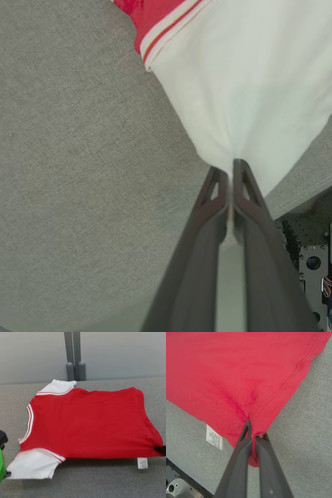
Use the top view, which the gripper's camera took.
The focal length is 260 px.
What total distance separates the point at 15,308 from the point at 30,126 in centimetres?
19.1

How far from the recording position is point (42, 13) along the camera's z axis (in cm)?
22.3

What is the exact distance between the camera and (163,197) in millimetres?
239

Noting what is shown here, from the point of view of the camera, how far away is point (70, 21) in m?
0.219

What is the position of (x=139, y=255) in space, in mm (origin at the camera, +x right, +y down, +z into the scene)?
(-23, 84, 258)

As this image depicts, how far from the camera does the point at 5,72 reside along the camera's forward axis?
0.241 meters

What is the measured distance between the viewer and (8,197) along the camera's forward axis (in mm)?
265

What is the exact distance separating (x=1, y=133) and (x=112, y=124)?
10.0 centimetres

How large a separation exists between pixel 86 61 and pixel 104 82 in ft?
0.070

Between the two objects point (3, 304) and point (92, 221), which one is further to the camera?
point (3, 304)

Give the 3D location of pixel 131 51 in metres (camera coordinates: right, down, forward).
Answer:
(-0.027, -0.092, 0.212)

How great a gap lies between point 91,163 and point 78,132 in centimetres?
2.9

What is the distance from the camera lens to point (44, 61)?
0.230m

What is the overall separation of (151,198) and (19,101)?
0.457 feet

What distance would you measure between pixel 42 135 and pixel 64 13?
102 millimetres

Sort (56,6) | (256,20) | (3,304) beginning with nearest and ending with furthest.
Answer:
1. (256,20)
2. (56,6)
3. (3,304)

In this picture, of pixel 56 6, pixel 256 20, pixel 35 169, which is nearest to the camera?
pixel 256 20

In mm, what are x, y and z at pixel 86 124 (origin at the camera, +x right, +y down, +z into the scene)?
(-65, -35, 234)

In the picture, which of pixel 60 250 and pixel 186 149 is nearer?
pixel 186 149

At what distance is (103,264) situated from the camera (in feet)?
0.875

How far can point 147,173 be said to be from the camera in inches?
9.23

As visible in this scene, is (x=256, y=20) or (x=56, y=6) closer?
(x=256, y=20)

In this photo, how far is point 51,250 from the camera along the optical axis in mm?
271
